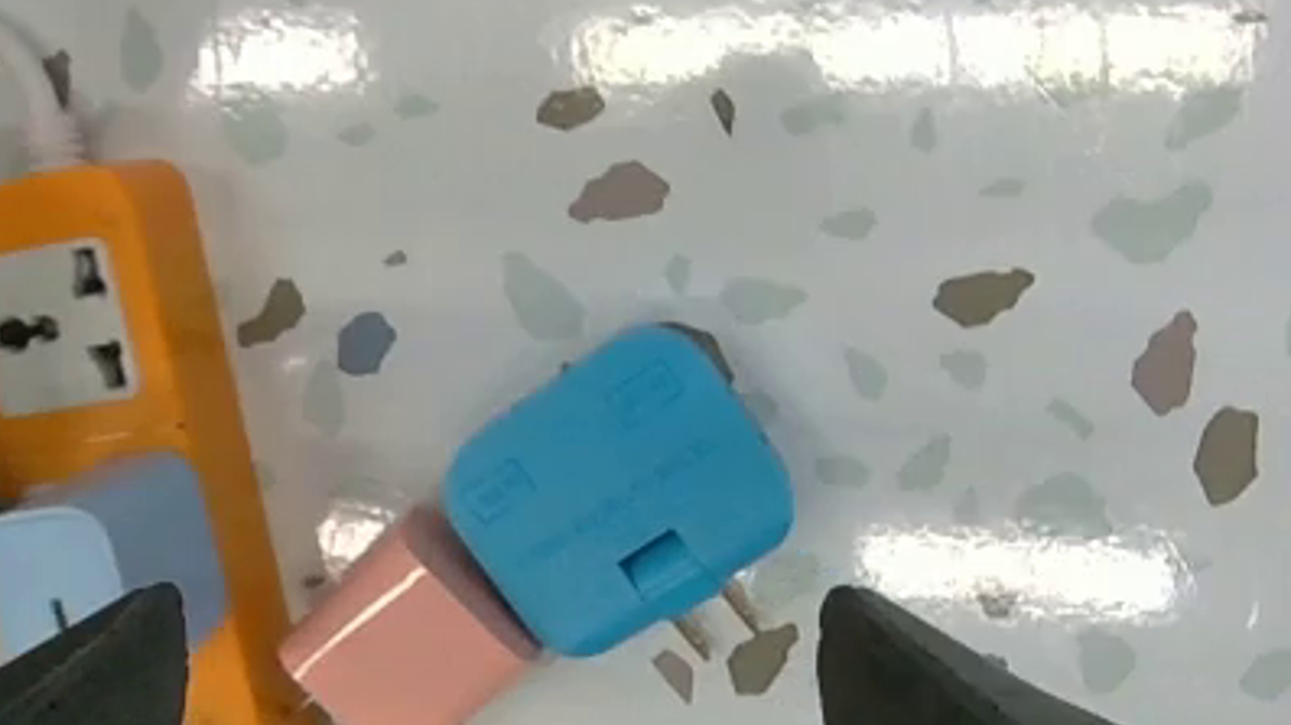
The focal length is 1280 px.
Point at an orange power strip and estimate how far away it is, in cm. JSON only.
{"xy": [76, 300], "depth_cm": 26.2}
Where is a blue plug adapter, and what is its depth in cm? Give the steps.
Location: (619, 492)
Edges: (498, 584), (744, 409)
Size in the image = sqrt((744 - 498)**2 + (584 - 409)**2) = 302 px
Actual size ~ 6.5 cm
Distance = focal length * actual size / size in the image = 1280 * 6.5 / 302 = 27.5 cm
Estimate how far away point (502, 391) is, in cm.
28.5
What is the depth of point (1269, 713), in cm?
27.4
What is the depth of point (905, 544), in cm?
27.8
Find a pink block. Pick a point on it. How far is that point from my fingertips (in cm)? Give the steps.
Where the fingertips would meet: pixel (498, 619), depth ~ 14.9 cm
Pink block: pixel (408, 648), depth ~ 27.6 cm
Ahead = object depth - fingertip depth = 27.6 - 14.9 = 12.7 cm
Right of the fingertips ~ -2.1 cm
Down from the fingertips ~ 2.2 cm
Total distance = sqrt(ahead**2 + right**2 + down**2) = sqrt(12.7**2 + (-2.1)**2 + 2.2**2) = 13.1 cm
